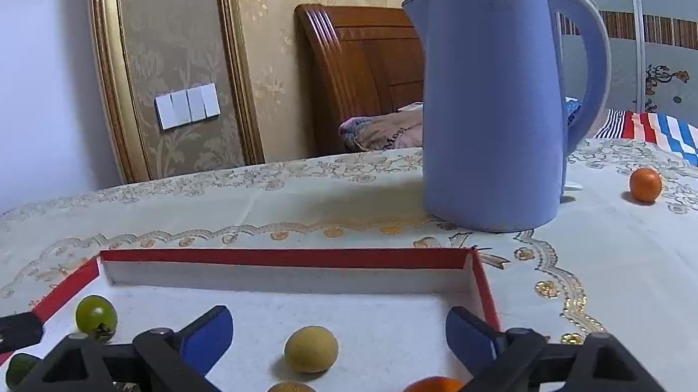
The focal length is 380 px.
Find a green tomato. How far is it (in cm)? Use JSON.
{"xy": [95, 313], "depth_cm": 22.5}
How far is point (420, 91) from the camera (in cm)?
139.4
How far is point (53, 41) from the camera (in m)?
0.69
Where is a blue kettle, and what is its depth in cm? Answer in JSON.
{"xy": [495, 102], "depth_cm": 29.0}
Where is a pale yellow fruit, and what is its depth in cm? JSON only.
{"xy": [310, 348], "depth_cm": 19.0}
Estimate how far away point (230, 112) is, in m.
1.01
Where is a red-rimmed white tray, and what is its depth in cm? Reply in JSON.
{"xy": [279, 257], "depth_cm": 26.3}
